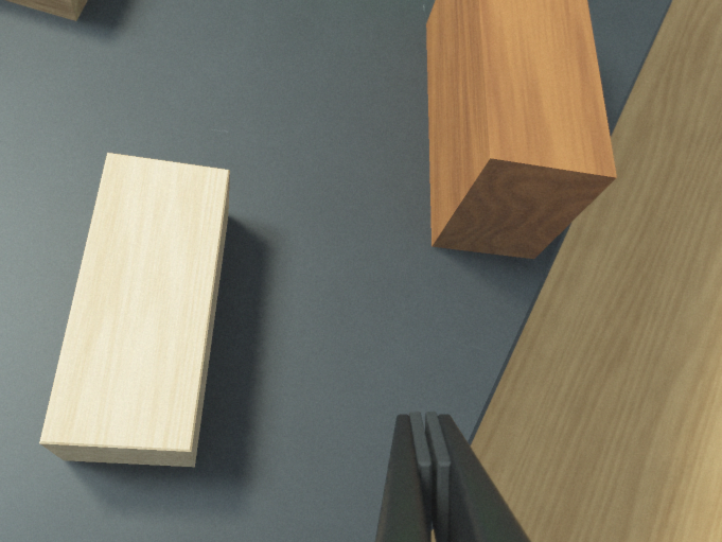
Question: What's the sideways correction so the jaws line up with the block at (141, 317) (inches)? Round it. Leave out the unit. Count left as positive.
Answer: +3

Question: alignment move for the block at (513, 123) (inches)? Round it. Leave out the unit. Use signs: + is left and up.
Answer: (-1, +3)

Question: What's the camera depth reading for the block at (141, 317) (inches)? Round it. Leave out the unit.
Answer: 7

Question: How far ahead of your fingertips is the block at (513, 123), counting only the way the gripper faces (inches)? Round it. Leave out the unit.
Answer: 3

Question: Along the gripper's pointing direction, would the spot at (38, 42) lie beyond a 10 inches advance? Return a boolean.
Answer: False

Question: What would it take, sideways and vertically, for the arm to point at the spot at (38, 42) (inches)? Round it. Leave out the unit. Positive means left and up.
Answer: (+5, +4)

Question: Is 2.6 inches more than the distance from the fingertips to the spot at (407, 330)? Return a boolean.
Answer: False

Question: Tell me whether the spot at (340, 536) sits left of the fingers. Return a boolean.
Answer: True

